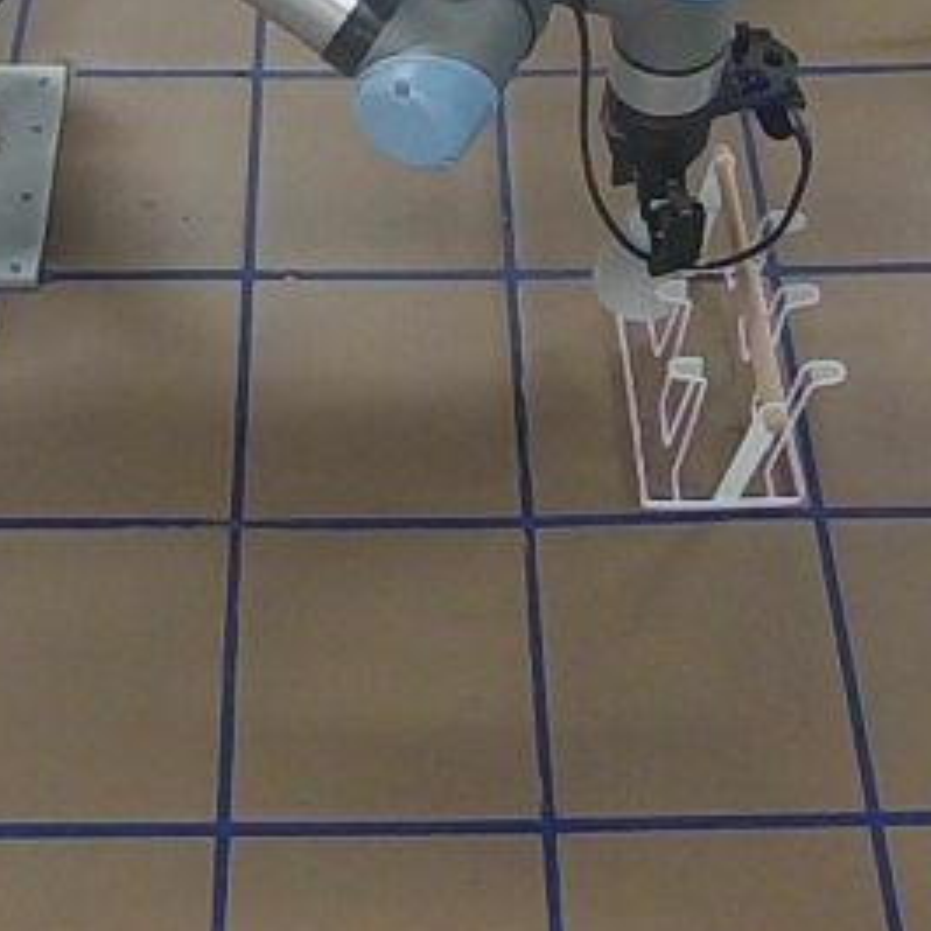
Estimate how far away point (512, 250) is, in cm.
118.8
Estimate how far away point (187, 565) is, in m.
1.042
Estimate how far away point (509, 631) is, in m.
1.014
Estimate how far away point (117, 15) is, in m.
1.334
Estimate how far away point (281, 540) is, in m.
1.055
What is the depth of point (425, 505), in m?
1.066
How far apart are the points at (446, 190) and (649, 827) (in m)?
0.588
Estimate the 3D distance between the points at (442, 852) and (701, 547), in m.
0.317
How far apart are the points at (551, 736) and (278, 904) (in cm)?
23.3
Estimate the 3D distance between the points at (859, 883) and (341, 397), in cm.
54.1
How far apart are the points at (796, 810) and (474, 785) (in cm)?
23.6
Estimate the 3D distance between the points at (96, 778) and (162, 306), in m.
0.410
